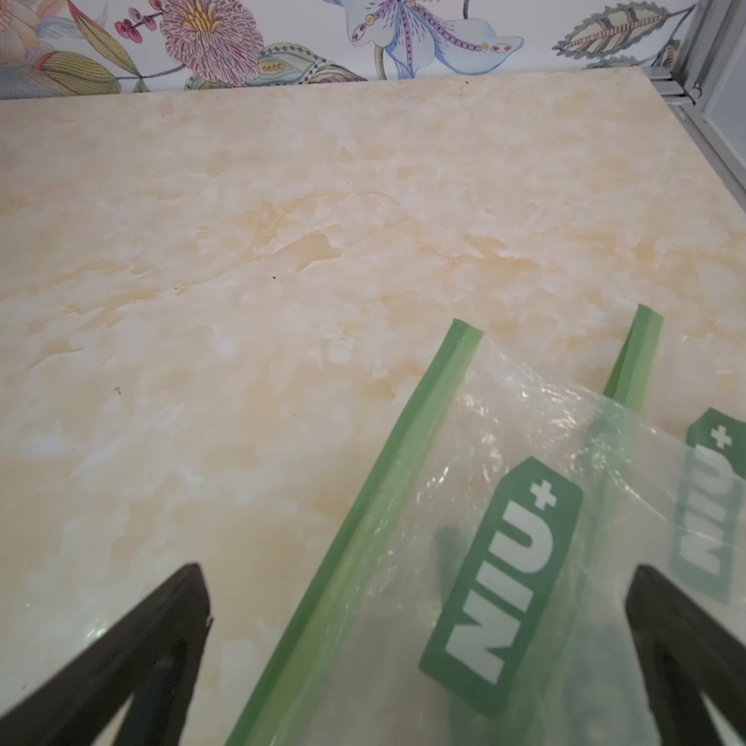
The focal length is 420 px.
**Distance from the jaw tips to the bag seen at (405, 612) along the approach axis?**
3.7 centimetres

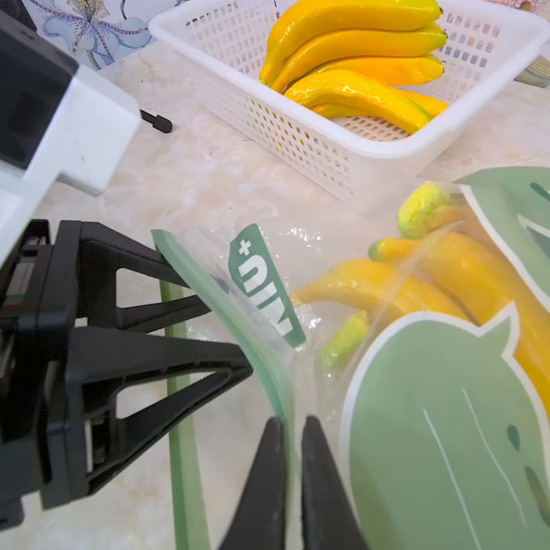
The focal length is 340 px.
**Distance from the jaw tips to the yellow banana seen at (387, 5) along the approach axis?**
32.2 centimetres

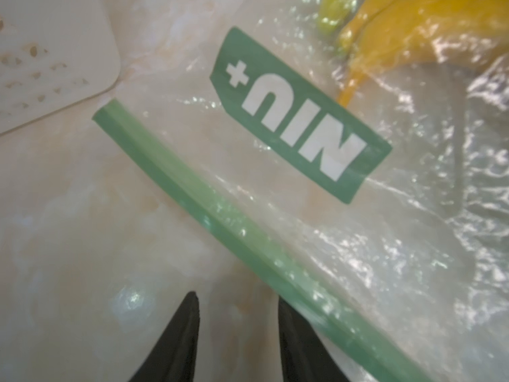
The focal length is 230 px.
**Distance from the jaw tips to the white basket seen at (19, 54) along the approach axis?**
4.0 centimetres

